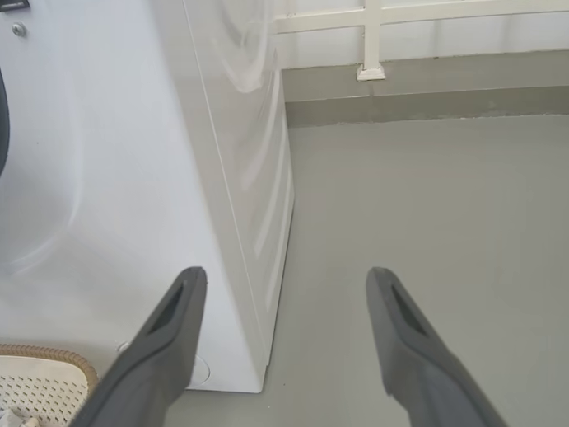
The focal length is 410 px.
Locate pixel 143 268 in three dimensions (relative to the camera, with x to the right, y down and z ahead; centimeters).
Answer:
(-12.5, 4.9, 35.6)

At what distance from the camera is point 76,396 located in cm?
45.5

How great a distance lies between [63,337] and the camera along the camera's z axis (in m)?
0.449

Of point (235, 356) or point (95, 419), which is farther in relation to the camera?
point (235, 356)

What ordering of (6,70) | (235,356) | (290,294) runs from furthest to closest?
(290,294), (235,356), (6,70)

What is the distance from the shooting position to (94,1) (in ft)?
0.708

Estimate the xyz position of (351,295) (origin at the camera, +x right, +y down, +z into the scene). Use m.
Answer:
(0.099, 0.121, 0.602)

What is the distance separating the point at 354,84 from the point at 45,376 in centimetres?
87.8

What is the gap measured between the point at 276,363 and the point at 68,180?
349mm

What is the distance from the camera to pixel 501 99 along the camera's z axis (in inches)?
36.30

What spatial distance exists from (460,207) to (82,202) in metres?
0.620

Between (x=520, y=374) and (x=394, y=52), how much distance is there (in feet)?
2.760

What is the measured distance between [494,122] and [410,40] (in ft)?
0.993

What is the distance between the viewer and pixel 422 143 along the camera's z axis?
0.896 m

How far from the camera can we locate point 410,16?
3.047 ft

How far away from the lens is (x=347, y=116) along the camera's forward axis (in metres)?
0.992

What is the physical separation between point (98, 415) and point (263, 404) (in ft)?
1.556

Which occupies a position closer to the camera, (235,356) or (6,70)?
(6,70)

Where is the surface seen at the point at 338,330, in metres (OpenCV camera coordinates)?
(0.073, 0.160, 0.558)

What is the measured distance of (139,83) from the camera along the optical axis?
0.244 meters

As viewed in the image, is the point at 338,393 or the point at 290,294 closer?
the point at 338,393

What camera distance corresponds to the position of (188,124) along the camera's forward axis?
266 mm

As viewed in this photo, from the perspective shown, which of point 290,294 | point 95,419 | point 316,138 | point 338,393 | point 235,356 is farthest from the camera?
point 316,138
